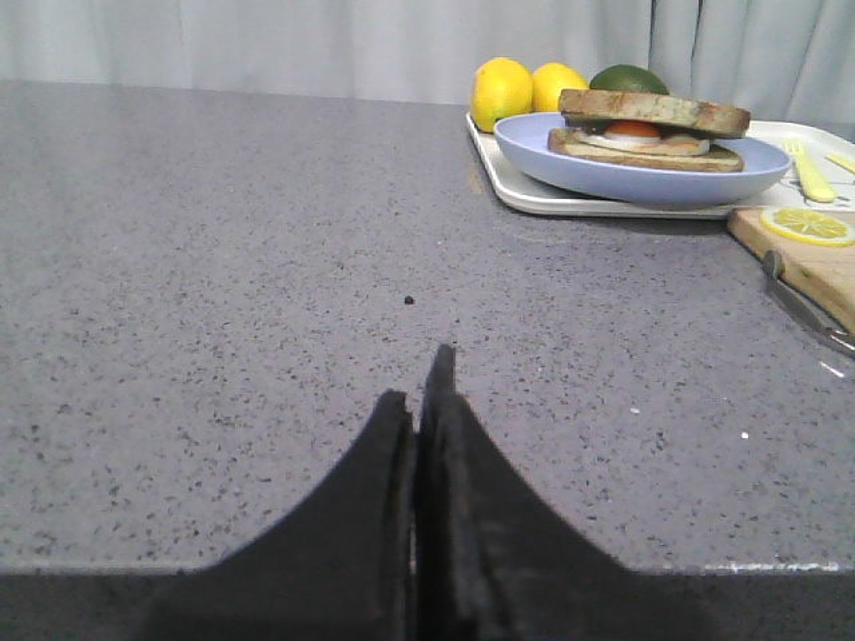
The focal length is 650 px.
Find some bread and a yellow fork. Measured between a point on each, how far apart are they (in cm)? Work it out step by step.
Bread: at (585, 107), depth: about 49.6 cm
Yellow fork: at (818, 190), depth: about 52.7 cm
Difference in the image plane: about 20.1 cm
Depth difference = 52.7 - 49.6 = 3.1 cm
Total distance = sqrt(difference in the image plane^2 + depth difference^2) = sqrt(20.1^2 + 3.1^2) = 20.3 cm
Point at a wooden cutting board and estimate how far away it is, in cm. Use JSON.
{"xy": [820, 273], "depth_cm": 37.0}
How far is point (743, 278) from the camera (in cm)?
39.9
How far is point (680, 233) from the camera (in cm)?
45.6
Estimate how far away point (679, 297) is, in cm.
37.2
